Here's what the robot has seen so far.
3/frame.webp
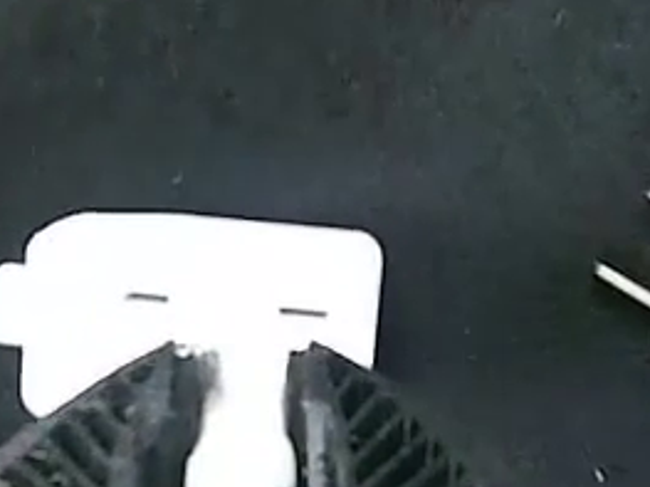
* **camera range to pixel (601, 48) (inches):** 6
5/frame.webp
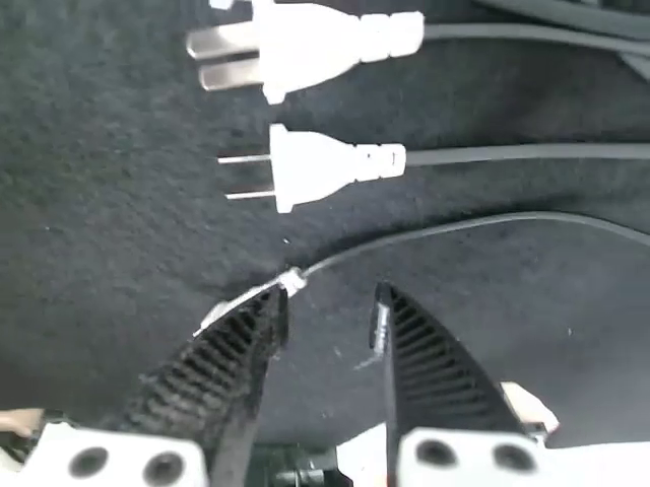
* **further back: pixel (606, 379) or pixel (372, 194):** pixel (606, 379)
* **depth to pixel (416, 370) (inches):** 4
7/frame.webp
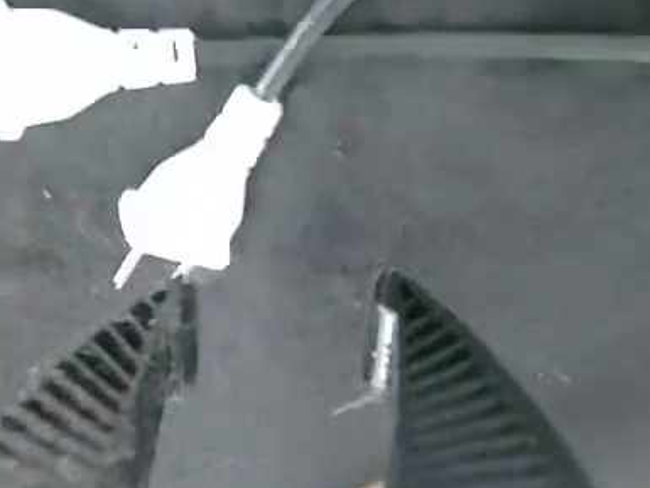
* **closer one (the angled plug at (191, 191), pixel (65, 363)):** pixel (65, 363)
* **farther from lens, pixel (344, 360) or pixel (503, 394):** pixel (344, 360)
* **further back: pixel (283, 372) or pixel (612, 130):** pixel (283, 372)
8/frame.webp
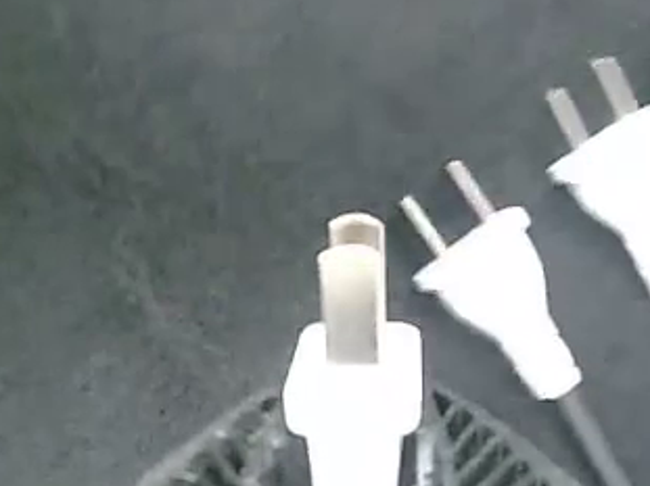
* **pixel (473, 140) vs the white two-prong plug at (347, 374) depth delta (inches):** 3
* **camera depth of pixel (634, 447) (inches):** 8
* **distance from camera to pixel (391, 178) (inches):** 7
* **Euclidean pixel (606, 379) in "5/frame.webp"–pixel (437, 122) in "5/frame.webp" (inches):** 8
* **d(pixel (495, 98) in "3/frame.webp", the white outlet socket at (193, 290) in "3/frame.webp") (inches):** 2
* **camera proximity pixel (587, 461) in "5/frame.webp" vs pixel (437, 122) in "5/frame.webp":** pixel (437, 122) in "5/frame.webp"
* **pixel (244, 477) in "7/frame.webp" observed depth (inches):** 10
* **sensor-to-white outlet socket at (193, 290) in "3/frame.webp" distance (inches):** 6
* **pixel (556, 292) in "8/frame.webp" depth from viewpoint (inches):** 8
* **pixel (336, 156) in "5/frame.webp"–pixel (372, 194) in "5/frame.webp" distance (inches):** 1
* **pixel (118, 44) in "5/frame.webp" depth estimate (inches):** 4
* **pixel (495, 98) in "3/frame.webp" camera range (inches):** 6
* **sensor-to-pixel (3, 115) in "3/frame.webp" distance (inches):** 6
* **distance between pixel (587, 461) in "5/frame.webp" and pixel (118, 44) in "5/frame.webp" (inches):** 15
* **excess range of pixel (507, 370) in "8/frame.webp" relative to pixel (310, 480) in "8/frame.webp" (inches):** 3
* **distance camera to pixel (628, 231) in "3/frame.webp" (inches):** 6
